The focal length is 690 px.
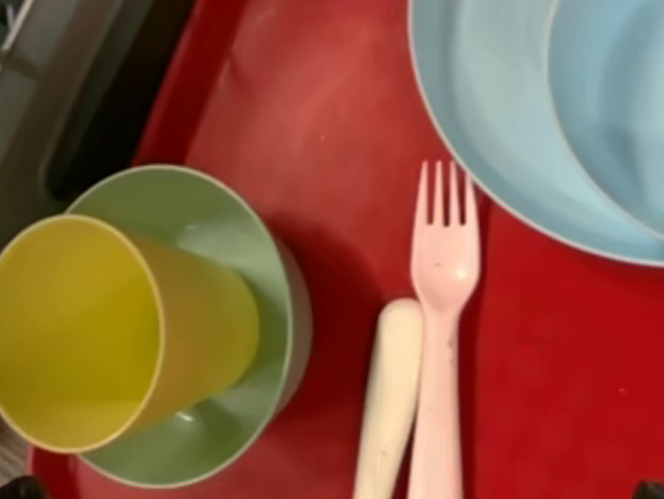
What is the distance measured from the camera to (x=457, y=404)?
249mm

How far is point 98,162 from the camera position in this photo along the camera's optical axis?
1.051ft

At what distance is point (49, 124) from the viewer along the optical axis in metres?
0.292

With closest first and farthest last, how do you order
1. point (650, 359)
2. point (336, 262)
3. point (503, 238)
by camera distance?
point (650, 359) < point (503, 238) < point (336, 262)

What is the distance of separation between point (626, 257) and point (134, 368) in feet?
0.627

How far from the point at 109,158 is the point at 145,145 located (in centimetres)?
3.2

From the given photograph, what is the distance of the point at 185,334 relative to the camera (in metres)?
0.215

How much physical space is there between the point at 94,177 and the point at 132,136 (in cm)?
2.6

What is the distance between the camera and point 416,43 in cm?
25.0

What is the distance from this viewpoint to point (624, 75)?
0.238m

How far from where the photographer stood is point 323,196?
28.2 cm

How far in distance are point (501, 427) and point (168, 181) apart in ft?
0.504

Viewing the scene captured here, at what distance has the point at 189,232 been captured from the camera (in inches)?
11.11

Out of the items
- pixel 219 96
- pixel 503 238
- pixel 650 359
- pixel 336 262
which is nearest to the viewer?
pixel 650 359

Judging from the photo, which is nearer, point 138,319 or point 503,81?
point 503,81

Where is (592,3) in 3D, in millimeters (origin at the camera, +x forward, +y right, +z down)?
(227, 86, -81)

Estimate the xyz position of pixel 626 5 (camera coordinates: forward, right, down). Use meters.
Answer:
(0.237, 0.102, -0.084)

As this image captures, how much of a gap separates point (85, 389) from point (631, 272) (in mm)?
199

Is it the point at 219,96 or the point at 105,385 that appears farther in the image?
the point at 219,96

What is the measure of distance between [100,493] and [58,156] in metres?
0.154

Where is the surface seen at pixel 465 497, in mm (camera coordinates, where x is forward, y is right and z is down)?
(252, 49, 92)

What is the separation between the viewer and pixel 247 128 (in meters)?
0.298
